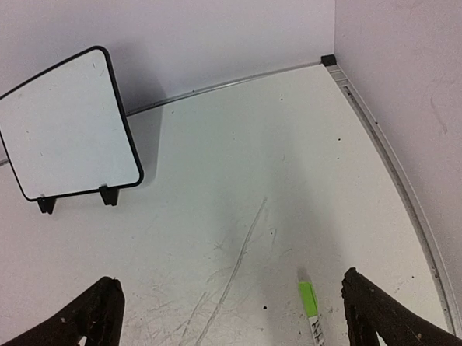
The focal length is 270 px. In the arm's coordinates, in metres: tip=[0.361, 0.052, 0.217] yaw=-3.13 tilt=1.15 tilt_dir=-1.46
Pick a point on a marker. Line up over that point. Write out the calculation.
Marker: at (309, 298)
Where the gripper would land: (275, 324)
Gap right in the picture ~ 0.039 m
Gap up in the picture ~ 0.025 m
Picture right, in the arm's axes = (cos(yaw), sin(yaw)) = (cos(-3.13), sin(-3.13)) = (-1.000, -0.012)
Picture up, in the arm's axes = (-sin(yaw), cos(yaw)) = (0.012, -1.000)
Move = gap right * picture right + gap up * picture up = 0.039 * (-1.000, -0.012) + 0.025 * (0.012, -1.000) = (-0.039, -0.025) m
Goal = tip + move = (0.361, 0.052) + (-0.039, -0.025) = (0.322, 0.027) m
Length of the move = sqrt((-0.039)**2 + (-0.025)**2) = 0.046 m
Lined up already (within 0.02 m)? 0.046 >= 0.02, so no
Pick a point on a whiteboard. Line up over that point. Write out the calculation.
Whiteboard: at (61, 124)
Where the gripper would land: (275, 324)
Gap right in the picture ~ -0.281 m
Gap up in the picture ~ 0.249 m
Picture right, in the arm's axes = (cos(yaw), sin(yaw)) = (cos(-3.13), sin(-3.13)) = (-1.000, -0.012)
Picture up, in the arm's axes = (-sin(yaw), cos(yaw)) = (0.012, -1.000)
Move = gap right * picture right + gap up * picture up = -0.281 * (-1.000, -0.012) + 0.249 * (0.012, -1.000) = (0.284, -0.246) m
Goal = tip + move = (0.361, 0.052) + (0.284, -0.246) = (0.645, -0.194) m
Length of the move = sqrt(0.284**2 + (-0.246)**2) = 0.376 m
Lined up already (within 0.02 m)? 0.376 >= 0.02, so no
